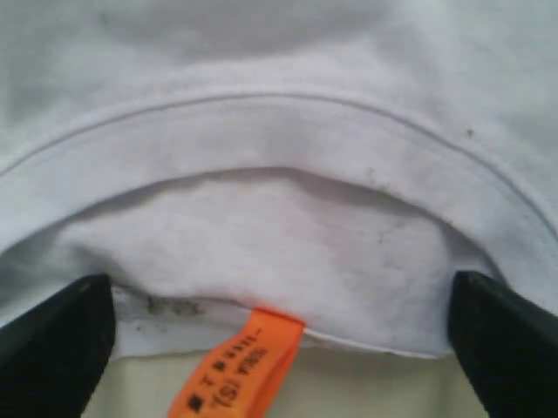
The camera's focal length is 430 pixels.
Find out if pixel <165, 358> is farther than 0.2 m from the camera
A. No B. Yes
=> A
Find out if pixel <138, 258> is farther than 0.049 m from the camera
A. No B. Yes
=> B
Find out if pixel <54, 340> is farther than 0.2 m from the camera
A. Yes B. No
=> B
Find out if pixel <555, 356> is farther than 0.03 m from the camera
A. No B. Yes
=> B
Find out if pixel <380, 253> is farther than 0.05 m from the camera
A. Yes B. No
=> A
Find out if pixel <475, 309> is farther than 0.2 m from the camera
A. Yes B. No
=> B
